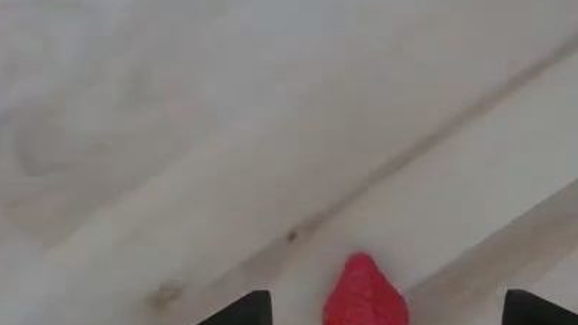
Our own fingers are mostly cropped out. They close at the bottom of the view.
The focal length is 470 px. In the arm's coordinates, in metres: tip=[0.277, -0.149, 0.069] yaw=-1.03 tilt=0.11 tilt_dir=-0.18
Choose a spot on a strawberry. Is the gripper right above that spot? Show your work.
Strawberry: at (364, 305)
Where the gripper would land: (361, 230)
Offset right in the image ≈ -0.001 m
Offset up in the image ≈ -0.019 m
Image right, in the arm's axes = (cos(yaw), sin(yaw)) = (cos(-1.03), sin(-1.03)) = (0.515, -0.857)
Image up, in the arm's axes = (-sin(yaw), cos(yaw)) = (0.857, 0.515)
Move = offset right × image right + offset up × image up = -0.001 × (0.515, -0.857) + (-0.019) × (0.857, 0.515) = (-0.017, -0.009) m
Goal = tip + move = (0.277, -0.149) + (-0.017, -0.009) = (0.260, -0.158) m
Distance to move = √((-0.017)² + (-0.009)²) = 0.019 m
Lined up (within 0.02 m)? 0.019 < 0.02, so yes
